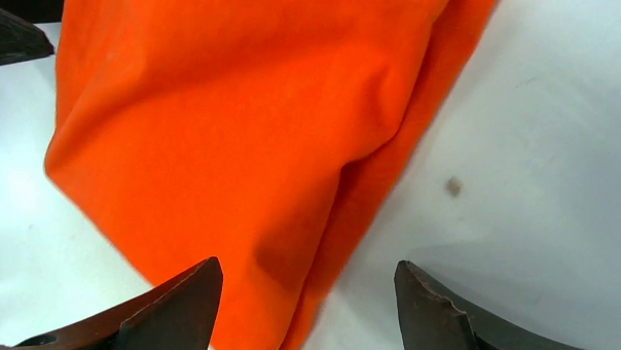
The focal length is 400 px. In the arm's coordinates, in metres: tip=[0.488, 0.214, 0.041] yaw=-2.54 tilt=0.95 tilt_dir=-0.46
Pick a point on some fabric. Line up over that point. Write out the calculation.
Fabric: pixel (246, 112)
Where the gripper would land: (330, 262)
Gap right in the image ≈ -0.031 m
Gap up in the image ≈ 0.060 m
Image right, in the arm's axes = (cos(yaw), sin(yaw)) = (cos(-2.54), sin(-2.54)) = (-0.824, -0.566)
Image up, in the arm's axes = (-sin(yaw), cos(yaw)) = (0.566, -0.824)
Move = gap right × image right + gap up × image up = -0.031 × (-0.824, -0.566) + 0.060 × (0.566, -0.824) = (0.060, -0.032) m
Goal = tip + move = (0.488, 0.214) + (0.060, -0.032) = (0.548, 0.182) m
Length of the move = √(0.060² + (-0.032)²) = 0.068 m
Already lined up (within 0.02 m)? 0.068 ≥ 0.02, so no
